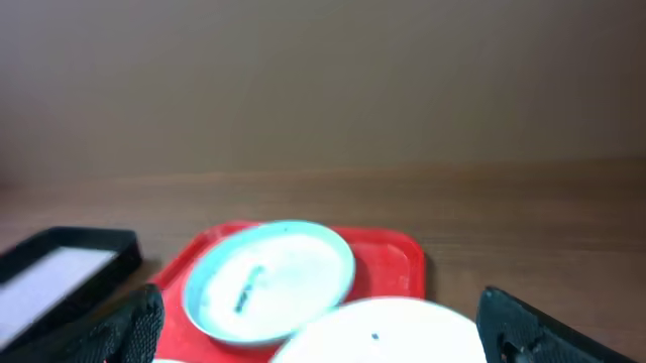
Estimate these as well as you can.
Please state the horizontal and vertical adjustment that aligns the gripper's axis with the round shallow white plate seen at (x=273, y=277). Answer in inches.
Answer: 2.2 in to the left, 7.5 in down.
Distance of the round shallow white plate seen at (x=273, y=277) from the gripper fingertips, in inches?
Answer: ~11.9 in.
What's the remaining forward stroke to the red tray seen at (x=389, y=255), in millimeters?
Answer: ~250 mm.
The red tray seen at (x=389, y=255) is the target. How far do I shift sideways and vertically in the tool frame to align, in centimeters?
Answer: 8.2 cm to the right, 17.6 cm down.
